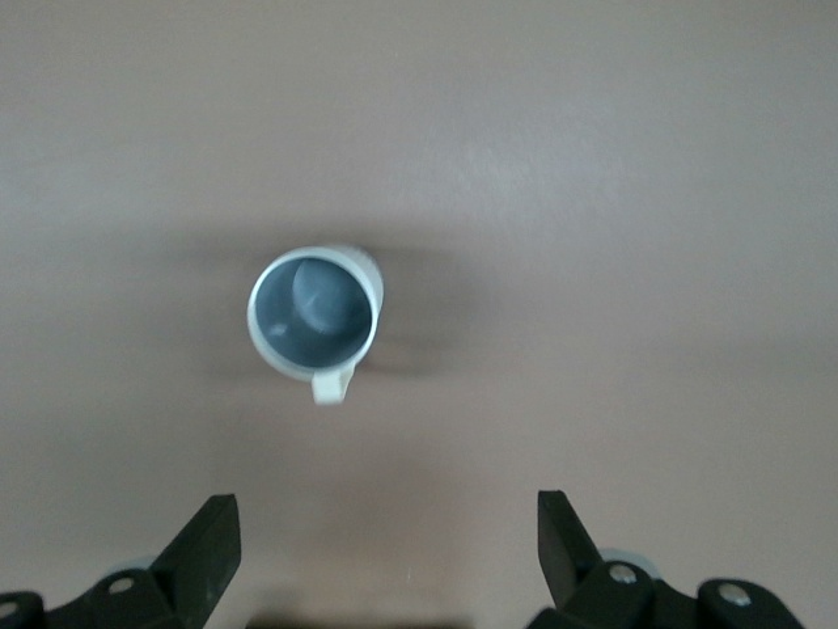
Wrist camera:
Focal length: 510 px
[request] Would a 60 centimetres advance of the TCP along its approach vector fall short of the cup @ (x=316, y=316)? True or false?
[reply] false
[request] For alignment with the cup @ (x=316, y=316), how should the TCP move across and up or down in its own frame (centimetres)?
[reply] 7.5 left, 3.0 up
